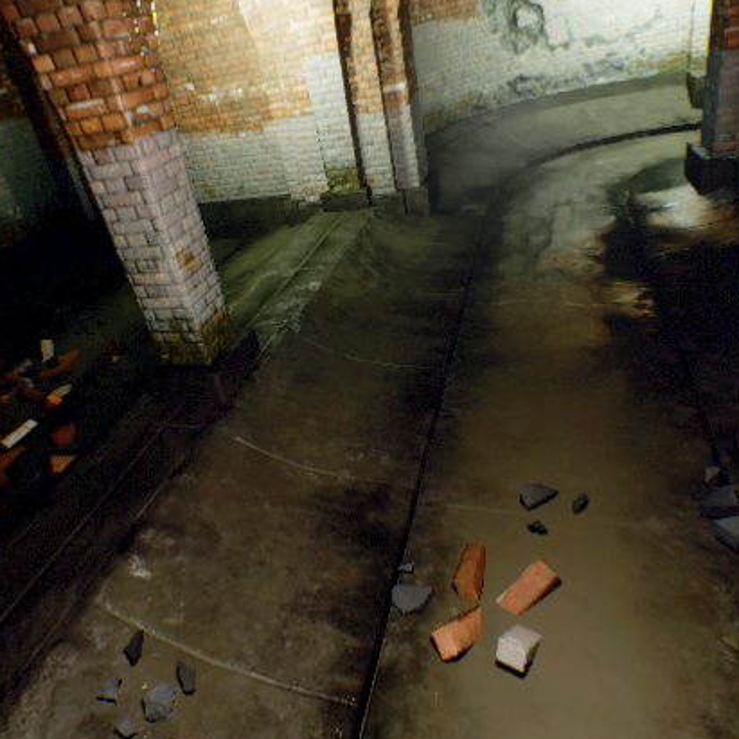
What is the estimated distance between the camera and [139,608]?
9.38 feet

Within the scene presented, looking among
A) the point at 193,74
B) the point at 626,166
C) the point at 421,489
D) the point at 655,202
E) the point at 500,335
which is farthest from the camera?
the point at 626,166

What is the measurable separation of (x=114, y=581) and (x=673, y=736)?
2488mm

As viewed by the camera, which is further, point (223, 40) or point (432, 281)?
point (223, 40)

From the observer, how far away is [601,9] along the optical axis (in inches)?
378

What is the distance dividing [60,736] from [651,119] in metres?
11.0

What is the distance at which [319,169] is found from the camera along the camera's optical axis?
7245 mm

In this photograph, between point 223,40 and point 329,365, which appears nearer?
point 329,365

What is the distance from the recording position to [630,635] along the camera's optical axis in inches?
112

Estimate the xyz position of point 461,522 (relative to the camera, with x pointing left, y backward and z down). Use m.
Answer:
(-0.51, -3.49, 0.86)

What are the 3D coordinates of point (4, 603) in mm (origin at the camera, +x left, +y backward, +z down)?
(1805, -2863, 1135)

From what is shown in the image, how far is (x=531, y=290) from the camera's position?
224 inches

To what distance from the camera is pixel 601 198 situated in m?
7.42

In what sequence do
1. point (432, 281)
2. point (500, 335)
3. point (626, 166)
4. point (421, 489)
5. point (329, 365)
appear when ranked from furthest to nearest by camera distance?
point (626, 166) > point (432, 281) > point (500, 335) > point (329, 365) > point (421, 489)

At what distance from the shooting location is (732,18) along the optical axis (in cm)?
550

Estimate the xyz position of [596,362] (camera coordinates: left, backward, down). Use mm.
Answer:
(-1717, -4561, -86)

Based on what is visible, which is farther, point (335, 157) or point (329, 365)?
point (335, 157)

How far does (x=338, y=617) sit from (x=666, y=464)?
2117 millimetres

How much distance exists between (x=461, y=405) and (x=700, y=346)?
1.75 m

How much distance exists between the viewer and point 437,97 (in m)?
9.17

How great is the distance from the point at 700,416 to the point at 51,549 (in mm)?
3924

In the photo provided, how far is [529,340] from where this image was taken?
16.2 feet

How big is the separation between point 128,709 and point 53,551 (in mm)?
978
